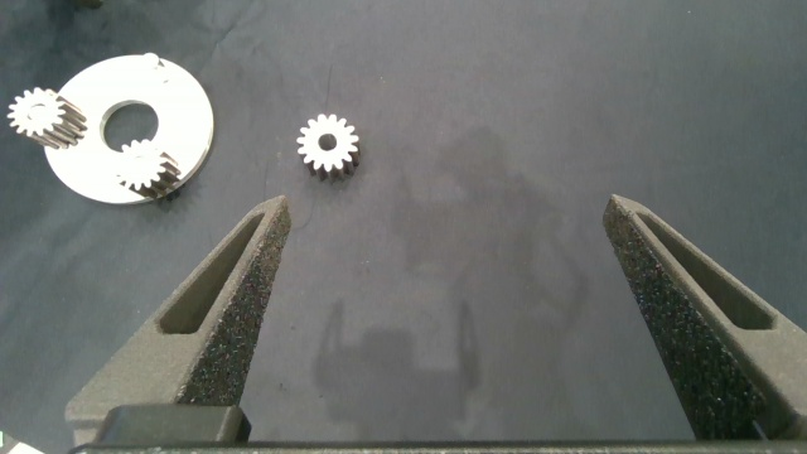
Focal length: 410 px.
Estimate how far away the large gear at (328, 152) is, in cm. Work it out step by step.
Physical size ≈ 5.3 cm
Edge pixels: (328, 116), (328, 177)
Size in pixels = 177 - 116 = 61 px
Distance from the camera = focal length · physical size / size in pixels = 410 · 5.3 / 61 = 35.6 cm
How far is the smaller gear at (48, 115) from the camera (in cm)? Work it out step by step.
Physical size ≈ 4.0 cm
Edge pixels: (36, 140), (58, 96)
Size in pixels = √((58 - 36)² + (140 - 96)²) = 49 px
Distance from the camera = focal length · physical size / size in pixels = 410 · 4.0 / 49 = 33.5 cm
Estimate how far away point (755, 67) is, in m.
0.42
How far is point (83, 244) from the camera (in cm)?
33.7
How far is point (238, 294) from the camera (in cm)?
8.9
